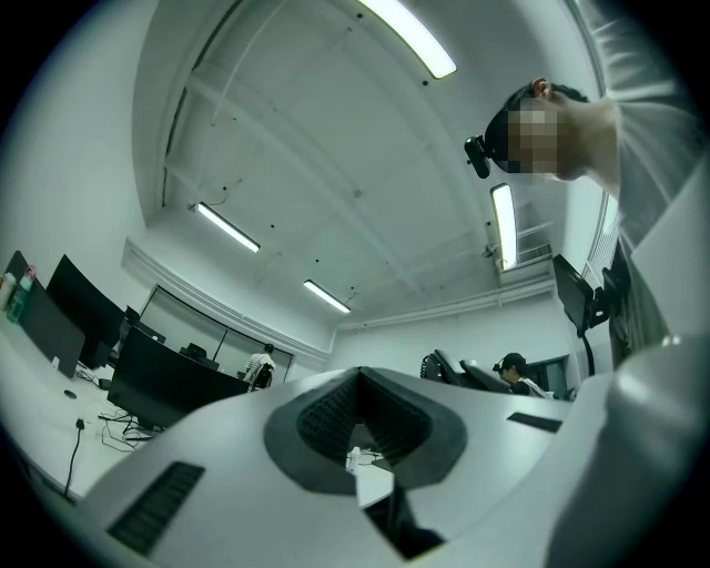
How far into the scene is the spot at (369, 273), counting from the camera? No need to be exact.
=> It's 3.4 meters away.
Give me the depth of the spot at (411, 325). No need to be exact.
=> Somewhere near 3.5 meters.
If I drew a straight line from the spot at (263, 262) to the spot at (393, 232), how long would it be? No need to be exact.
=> It comes to 2.9 meters.
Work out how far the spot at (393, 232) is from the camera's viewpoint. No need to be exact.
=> Maybe 2.5 meters.
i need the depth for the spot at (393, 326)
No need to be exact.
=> The camera is 3.8 meters from the spot at (393, 326).
